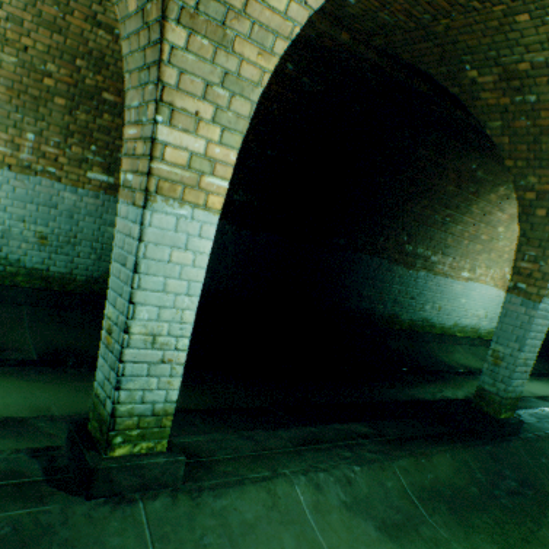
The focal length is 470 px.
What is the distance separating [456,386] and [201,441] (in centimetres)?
802

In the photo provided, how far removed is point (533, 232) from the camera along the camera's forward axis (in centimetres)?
579

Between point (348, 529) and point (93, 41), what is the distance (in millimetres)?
6490

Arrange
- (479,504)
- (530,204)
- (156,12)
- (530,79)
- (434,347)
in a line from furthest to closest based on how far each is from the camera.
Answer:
(434,347) → (530,204) → (530,79) → (479,504) → (156,12)

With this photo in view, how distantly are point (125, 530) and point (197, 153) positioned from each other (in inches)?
89.8

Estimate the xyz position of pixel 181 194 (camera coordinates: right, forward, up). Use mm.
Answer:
(-536, 2827, 437)

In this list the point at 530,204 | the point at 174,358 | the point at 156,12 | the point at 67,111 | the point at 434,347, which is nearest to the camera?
the point at 156,12

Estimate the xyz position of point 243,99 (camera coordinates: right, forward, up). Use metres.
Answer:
(-0.17, 2.88, 0.98)

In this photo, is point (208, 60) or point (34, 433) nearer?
point (208, 60)

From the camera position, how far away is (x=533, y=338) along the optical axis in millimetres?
5779

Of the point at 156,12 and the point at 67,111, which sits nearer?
the point at 156,12

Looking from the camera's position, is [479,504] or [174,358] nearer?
[174,358]

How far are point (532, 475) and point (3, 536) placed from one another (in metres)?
5.56

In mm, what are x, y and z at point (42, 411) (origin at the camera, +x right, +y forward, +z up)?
(-2406, 4789, -1456)

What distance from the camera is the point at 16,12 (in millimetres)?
6075

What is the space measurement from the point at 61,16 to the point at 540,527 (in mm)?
7889

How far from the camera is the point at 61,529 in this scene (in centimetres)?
252

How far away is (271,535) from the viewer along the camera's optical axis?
307cm

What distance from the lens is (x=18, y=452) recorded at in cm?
313

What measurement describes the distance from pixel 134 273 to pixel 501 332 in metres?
5.02

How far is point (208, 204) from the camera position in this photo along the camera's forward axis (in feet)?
9.63

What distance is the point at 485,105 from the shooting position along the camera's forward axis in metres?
5.82

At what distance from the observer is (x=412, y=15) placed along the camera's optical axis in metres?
5.31
